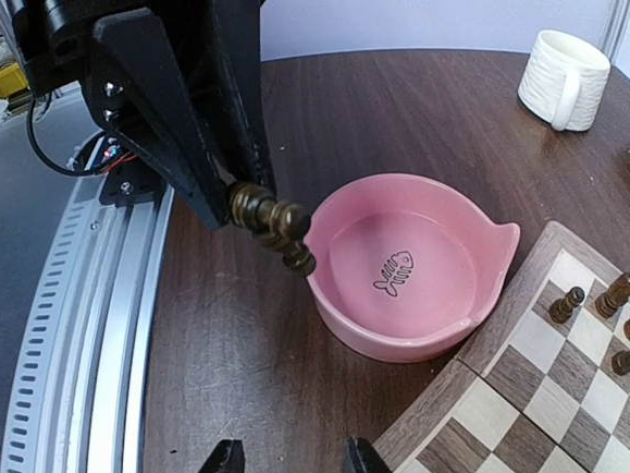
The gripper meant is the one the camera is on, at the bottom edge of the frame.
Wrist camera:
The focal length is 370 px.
**Relative distance to fingertips: is the dark brown pawn near <560, 311> or the white mug closer?
A) the dark brown pawn B) the white mug**
A)

**From where this photo was taken, how far away is the pink bowl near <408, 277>?
A) 237 millimeters B) 136 millimeters**
A)

**Identify whether the pink bowl is left or right of the gripper in the image.
A) right B) left**
A)

